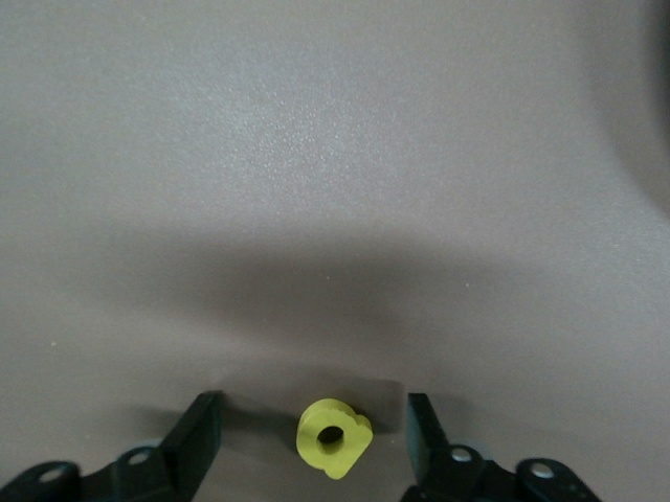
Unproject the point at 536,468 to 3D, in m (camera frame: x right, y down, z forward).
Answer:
(0.050, 0.053, 0.101)

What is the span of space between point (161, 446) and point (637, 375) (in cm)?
17.4

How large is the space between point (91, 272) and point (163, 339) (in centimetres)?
3.5

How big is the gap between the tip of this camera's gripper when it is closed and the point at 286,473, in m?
0.025

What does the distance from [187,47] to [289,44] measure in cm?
3.4

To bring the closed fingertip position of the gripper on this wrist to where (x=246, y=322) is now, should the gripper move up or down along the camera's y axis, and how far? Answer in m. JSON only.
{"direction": "up", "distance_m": 0.038}

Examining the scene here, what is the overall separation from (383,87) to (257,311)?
0.091 m

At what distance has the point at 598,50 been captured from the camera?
14.3 cm

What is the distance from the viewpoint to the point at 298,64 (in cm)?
13.8

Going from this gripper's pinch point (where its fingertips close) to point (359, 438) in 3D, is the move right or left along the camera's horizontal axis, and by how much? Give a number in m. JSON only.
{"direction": "right", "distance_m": 0.018}

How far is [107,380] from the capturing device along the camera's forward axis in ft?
0.484

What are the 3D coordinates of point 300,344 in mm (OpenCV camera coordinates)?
(-14, 33, 150)

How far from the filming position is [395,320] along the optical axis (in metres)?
0.151

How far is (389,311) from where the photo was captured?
150 mm

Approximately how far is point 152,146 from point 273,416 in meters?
0.107

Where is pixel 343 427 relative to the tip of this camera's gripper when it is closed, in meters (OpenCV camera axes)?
(0.012, 0.001, -0.014)

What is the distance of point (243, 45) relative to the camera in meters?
0.136

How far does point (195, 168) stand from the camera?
0.140 metres

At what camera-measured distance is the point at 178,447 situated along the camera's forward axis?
0.387 feet

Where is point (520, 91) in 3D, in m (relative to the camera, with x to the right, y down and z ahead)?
(0.065, -0.058, 0.143)

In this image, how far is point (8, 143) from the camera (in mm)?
136

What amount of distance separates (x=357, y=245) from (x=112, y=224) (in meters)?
0.086
